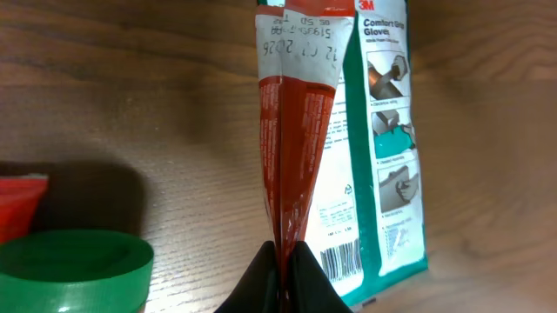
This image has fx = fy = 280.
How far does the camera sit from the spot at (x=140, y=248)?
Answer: roughly 6.0 in
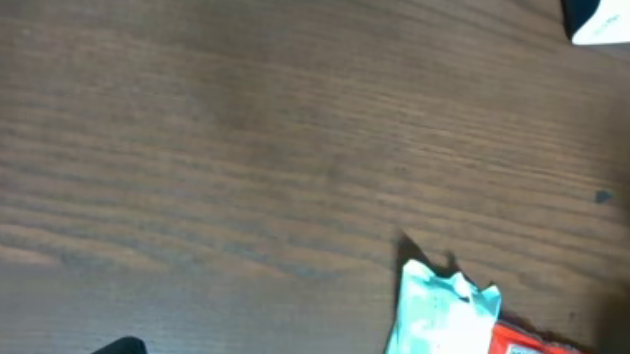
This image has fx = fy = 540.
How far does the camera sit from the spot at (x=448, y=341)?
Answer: roughly 13.3 in
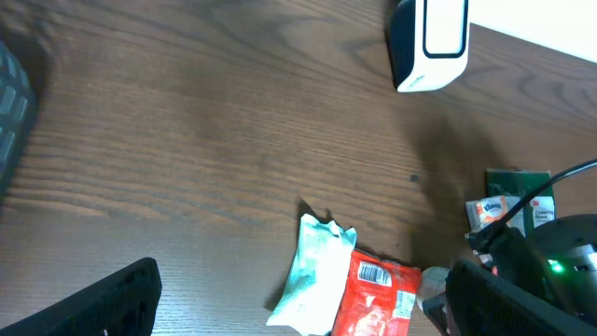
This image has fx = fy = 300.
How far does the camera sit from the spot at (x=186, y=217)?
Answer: roughly 13.1 in
